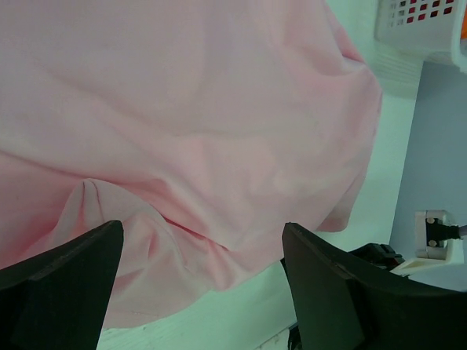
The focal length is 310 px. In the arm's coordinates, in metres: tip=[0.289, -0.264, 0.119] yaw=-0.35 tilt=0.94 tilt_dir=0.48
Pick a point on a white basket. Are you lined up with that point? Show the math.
White basket: pixel (422, 27)
Where the gripper would land, going straight down: (118, 193)
Gap right in the image ≈ 0.356 m
Gap up in the image ≈ 0.156 m
Image right, in the arm's axes = (cos(yaw), sin(yaw)) = (cos(-0.35), sin(-0.35)) = (0.939, -0.343)
Image up, in the arm's axes = (-sin(yaw), cos(yaw)) = (0.343, 0.939)
Move = gap right * image right + gap up * image up = 0.356 * (0.939, -0.343) + 0.156 * (0.343, 0.939) = (0.388, 0.024) m
Goal = tip + move = (0.289, -0.264) + (0.388, 0.024) = (0.677, -0.240) m
Distance to move = sqrt(0.388^2 + 0.024^2) = 0.389 m
Lined up (within 0.02 m)? 0.389 >= 0.02, so no
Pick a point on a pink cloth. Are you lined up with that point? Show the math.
Pink cloth: pixel (206, 123)
Where the gripper would land, going straight down: (118, 193)
Gap right in the image ≈ 0.079 m
Gap up in the image ≈ 0.047 m
Image right, in the arm's axes = (cos(yaw), sin(yaw)) = (cos(-0.35), sin(-0.35)) = (0.939, -0.343)
Image up, in the arm's axes = (-sin(yaw), cos(yaw)) = (0.343, 0.939)
Move = gap right * image right + gap up * image up = 0.079 * (0.939, -0.343) + 0.047 * (0.343, 0.939) = (0.090, 0.017) m
Goal = tip + move = (0.289, -0.264) + (0.090, 0.017) = (0.379, -0.247) m
Distance to move = sqrt(0.090^2 + 0.017^2) = 0.092 m
Lined up (within 0.02 m)? 0.092 >= 0.02, so no
